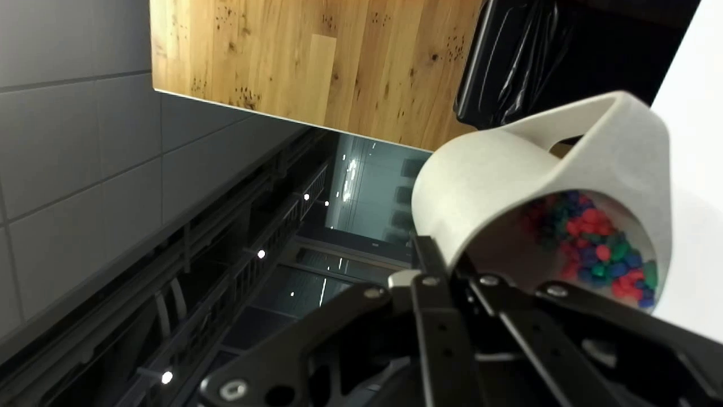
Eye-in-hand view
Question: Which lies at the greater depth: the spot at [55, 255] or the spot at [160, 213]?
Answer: spot at [160, 213]

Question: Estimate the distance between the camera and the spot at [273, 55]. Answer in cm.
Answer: 184

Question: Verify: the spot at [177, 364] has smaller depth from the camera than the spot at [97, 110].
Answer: no

